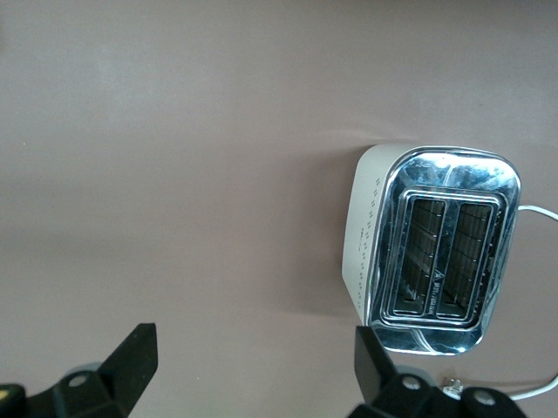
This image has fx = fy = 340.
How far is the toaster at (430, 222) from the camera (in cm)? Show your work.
Actual size ≈ 24.3 cm
Opposite edges: (411, 352), (442, 146)
Size in pixels = √((442 - 411)² + (352 - 146)²) = 208 px
Distance from the camera = focal length × actual size / size in pixels = 340 × 24.3 / 208 = 39.7 cm
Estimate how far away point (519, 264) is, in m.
0.56
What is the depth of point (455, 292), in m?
0.42
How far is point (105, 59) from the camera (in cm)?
49.8
